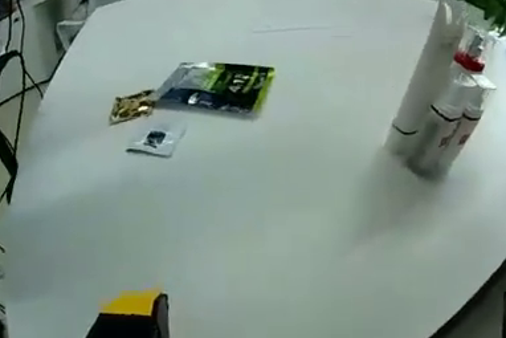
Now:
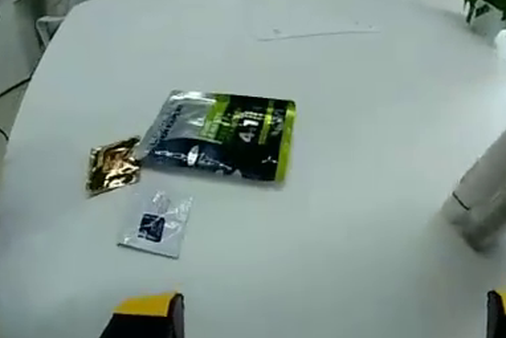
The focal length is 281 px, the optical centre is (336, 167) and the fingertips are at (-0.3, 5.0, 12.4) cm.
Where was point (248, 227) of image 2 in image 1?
[227, 140]
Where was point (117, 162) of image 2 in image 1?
[135, 104]
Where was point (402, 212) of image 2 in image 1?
[351, 142]
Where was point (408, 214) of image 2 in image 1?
[358, 145]
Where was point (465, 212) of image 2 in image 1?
[404, 138]
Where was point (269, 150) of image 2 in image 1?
[250, 96]
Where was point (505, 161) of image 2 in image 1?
[427, 86]
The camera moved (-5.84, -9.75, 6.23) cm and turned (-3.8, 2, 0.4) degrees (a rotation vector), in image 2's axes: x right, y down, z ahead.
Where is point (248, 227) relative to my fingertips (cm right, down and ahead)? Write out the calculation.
Match in image 1: (227, 140)
Lens distortion: small
Without the rotation = (227, 140) rotated by (3.8, -2, -0.4) degrees = (214, 121)
Disparity in y = 121 - 227 = -106 px
Pixels from centre = 121 - 167 = -46 px
Depth = (focal length * move down - pixels from centre * move ahead) / disparity = (281 * (-9.75) - (-46) * 6.23) / (-106) = (-2739.75 - (-286.58)) / (-106) = -2453.17 / (-106) = 23.1 cm
Right of the camera: about -7.6 cm
Down from the camera: about 5.2 cm
Offset = (right, down, depth) - fingertips = (-7.6, 5.2, 23.1) - (-0.3, 5.0, 12.4) = (-7.3, 0.2, 10.7) cm
Between the fingers? no
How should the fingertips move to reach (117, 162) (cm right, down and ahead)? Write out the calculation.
Match in image 1: (135, 104)
Lens distortion: too large to triangulate
Depth by eye: about 22.2 cm
Right of the camera: about -22.4 cm
Down from the camera: about -0.6 cm
Offset = (right, down, depth) - fingertips = (-22.4, -0.6, 22.2) - (-0.3, 5.0, 12.4) = (-22.1, -5.6, 9.8) cm
Between the fingers? no
